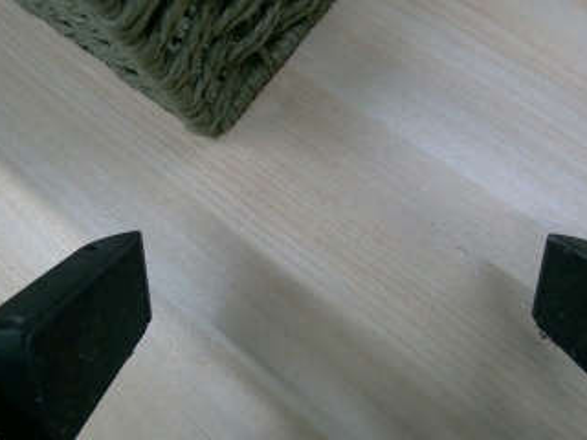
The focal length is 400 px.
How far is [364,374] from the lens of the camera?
10.9 centimetres

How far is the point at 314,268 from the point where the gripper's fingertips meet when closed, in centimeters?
1.0

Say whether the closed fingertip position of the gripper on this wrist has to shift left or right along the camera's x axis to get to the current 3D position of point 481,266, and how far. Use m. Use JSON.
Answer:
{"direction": "right", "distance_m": 0.040}

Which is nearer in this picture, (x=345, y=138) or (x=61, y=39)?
(x=345, y=138)

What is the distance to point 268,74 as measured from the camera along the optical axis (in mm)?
127

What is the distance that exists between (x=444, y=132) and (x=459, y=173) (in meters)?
0.013

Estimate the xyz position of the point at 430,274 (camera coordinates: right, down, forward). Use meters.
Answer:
(0.038, 0.015, 0.111)

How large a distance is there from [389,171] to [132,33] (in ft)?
0.247

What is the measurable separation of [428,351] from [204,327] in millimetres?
65

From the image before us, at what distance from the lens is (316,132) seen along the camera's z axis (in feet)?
0.409

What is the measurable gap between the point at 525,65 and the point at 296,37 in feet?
0.231

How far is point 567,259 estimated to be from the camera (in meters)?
0.077

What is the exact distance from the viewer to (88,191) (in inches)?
5.34

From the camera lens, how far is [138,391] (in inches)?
4.69

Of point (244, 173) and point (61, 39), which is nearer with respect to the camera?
point (244, 173)

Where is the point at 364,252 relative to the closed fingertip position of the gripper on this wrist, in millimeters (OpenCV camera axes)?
(8, 1, 3)

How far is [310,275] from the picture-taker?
0.382 feet

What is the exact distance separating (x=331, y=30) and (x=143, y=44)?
0.227ft

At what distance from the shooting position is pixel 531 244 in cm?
10.7

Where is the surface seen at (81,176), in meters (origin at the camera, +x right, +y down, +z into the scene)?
(-0.072, -0.015, 0.137)

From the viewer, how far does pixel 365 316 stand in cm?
11.2

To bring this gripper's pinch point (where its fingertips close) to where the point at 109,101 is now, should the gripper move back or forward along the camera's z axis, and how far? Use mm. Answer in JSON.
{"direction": "forward", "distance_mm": 29}

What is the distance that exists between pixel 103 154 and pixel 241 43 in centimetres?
6.4

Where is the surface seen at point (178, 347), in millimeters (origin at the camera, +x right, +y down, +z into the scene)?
(-34, 38, 120)
